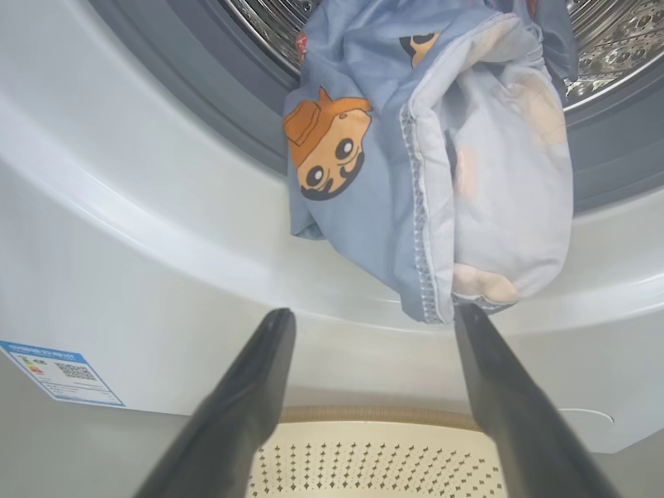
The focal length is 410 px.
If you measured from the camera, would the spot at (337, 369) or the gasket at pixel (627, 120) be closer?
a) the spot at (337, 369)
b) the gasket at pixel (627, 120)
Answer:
b) the gasket at pixel (627, 120)
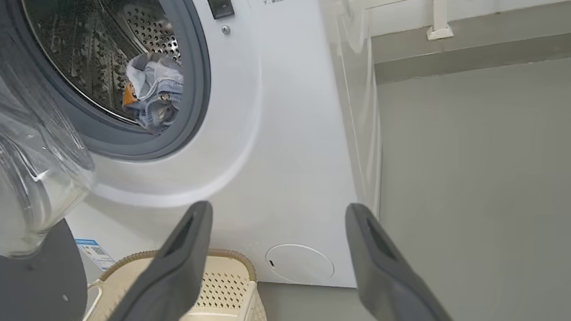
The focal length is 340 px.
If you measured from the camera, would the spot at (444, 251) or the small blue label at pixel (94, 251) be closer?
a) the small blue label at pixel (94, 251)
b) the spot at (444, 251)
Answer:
b) the spot at (444, 251)
